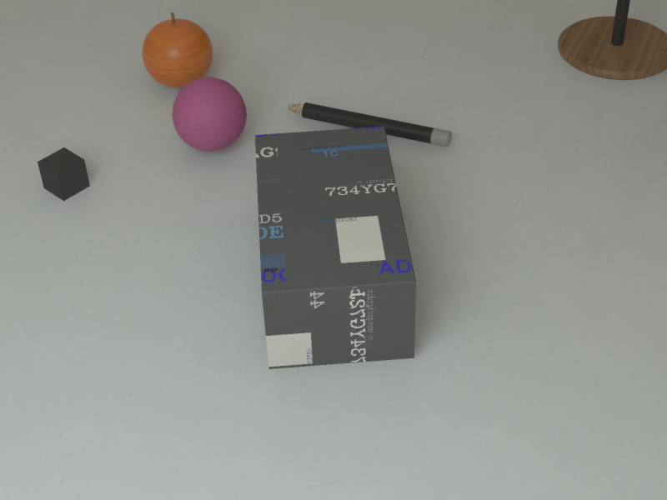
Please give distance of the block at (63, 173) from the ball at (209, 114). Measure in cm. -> 11.7 cm
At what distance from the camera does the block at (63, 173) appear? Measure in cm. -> 81.6 cm
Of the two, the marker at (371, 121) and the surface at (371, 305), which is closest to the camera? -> the surface at (371, 305)
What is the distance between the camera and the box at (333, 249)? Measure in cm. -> 67.4 cm
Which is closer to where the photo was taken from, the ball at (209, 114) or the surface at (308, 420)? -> the surface at (308, 420)
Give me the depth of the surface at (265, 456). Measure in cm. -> 63.6 cm
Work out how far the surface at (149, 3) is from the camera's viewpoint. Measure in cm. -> 106.5 cm
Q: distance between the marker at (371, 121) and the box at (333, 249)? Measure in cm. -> 23.0 cm
